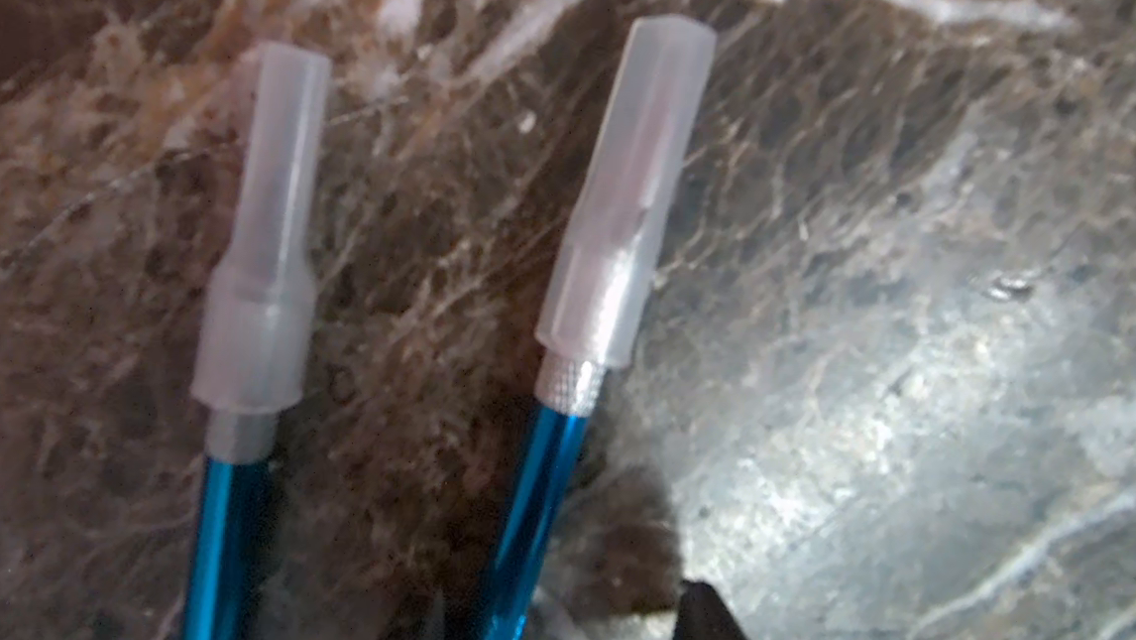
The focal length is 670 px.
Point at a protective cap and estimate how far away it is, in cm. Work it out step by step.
Location: (612, 240)
Edges: (586, 177), (671, 200)
Apparent span = √((671 − 586)² + (200 − 177)²) = 88 px
Physical span ≈ 1.2 cm
Distance = focal length × physical span / apparent span = 670 × 1.2 / 88 = 9.1 cm
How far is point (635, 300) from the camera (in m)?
0.089
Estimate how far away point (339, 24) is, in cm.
8.6
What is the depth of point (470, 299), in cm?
9.3
